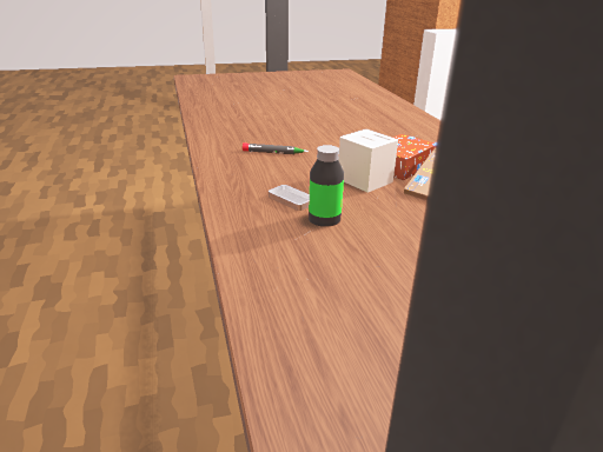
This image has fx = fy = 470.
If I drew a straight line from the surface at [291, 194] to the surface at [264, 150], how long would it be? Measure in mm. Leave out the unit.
198
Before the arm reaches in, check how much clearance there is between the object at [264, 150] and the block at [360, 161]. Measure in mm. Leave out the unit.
118
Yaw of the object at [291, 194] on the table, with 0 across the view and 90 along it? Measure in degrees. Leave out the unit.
43
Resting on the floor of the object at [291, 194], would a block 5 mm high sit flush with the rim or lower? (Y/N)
Y
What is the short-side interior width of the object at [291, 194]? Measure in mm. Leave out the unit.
33
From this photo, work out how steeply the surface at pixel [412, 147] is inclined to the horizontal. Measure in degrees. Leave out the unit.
1
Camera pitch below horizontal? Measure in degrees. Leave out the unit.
29
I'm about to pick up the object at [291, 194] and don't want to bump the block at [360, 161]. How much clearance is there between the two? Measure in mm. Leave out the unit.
95
